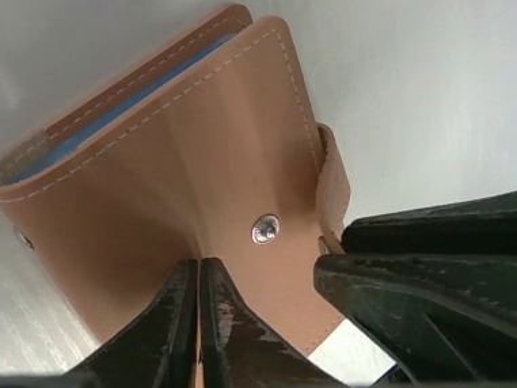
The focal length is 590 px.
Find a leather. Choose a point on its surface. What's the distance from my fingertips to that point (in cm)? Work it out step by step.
Where the fingertips would meet: at (197, 267), depth ≈ 14.9 cm
Leather: at (217, 155), depth ≈ 13.7 cm
Forward = object depth − fingertip depth = 13.7 − 14.9 = -1.2 cm
Right of the fingertips ≈ 0.5 cm
Down from the fingertips ≈ -2.8 cm
Straight-line distance = √(forward² + right² + down²) = √((-1.2)² + 0.5² + (-2.8)²) = 3.1 cm
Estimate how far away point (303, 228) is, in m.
0.162
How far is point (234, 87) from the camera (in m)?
0.132
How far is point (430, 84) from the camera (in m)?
0.200
